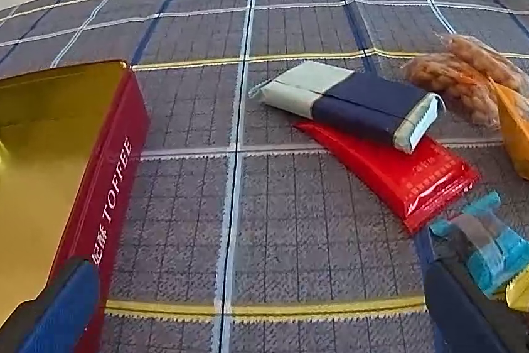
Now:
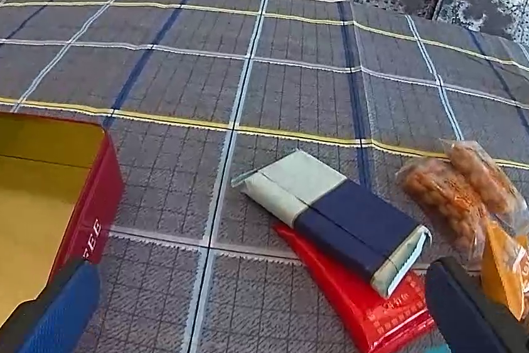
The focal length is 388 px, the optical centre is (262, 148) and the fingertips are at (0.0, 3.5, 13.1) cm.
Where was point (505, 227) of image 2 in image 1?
[513, 89]
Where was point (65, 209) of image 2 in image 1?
[94, 135]
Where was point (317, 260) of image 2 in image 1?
[340, 141]
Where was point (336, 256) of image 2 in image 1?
[356, 130]
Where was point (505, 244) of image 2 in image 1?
[516, 100]
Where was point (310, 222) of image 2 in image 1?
[326, 106]
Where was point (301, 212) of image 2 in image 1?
[316, 100]
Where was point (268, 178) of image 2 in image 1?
[281, 82]
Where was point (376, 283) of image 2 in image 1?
[398, 141]
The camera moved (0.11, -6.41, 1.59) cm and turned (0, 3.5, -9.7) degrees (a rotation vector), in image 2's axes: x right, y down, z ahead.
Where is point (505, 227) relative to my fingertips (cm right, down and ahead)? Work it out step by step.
Match in image 1: (513, 89)
Lens distortion: too large to triangulate
Depth by eye ≈ 24.6 cm
Right of the camera ≈ 18.3 cm
Down from the camera ≈ 6.0 cm
Offset = (right, down, depth) - fingertips = (18.3, 6.0, 24.6) - (0.0, 3.5, 13.1) = (18.3, 2.5, 11.5) cm
Between the fingers? no
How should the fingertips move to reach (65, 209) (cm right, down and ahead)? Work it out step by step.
Match in image 1: (94, 135)
Lens distortion: too large to triangulate
Depth by eye ≈ 24.3 cm
Right of the camera ≈ -13.7 cm
Down from the camera ≈ 4.3 cm
Offset = (right, down, depth) - fingertips = (-13.7, 4.3, 24.3) - (0.0, 3.5, 13.1) = (-13.7, 0.8, 11.2) cm
Between the fingers? no
